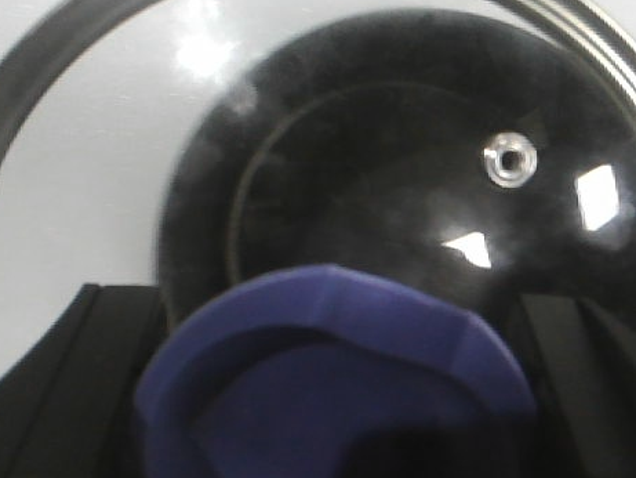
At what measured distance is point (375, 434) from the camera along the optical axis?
9.3 cm

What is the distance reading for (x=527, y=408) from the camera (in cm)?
9.0

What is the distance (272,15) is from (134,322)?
0.739 feet

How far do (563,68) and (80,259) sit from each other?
22.0cm

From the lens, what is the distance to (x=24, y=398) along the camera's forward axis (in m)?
0.082

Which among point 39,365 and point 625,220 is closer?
point 39,365

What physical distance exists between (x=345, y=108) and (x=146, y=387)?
0.183 m

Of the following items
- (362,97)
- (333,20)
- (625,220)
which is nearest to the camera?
(625,220)

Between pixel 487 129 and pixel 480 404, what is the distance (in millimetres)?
179

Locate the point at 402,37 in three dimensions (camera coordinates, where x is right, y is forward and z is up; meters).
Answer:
(0.032, 0.250, 0.076)

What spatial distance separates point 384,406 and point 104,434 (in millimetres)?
35

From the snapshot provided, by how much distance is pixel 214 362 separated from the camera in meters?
0.092

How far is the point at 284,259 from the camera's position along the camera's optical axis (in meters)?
0.257

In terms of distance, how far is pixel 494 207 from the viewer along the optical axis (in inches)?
10.00

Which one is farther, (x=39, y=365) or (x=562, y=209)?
(x=562, y=209)

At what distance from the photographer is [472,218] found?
255 millimetres

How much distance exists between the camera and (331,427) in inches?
3.69

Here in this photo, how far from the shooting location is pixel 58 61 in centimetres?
17.7

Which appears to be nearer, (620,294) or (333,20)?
(620,294)

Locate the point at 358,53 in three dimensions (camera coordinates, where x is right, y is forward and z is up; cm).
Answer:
(1.5, 25.4, 7.1)

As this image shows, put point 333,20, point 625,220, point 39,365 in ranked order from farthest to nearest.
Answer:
1. point 333,20
2. point 625,220
3. point 39,365

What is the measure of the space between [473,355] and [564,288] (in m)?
0.173

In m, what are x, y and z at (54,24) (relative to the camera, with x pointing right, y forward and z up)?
(-0.068, 0.173, 0.055)
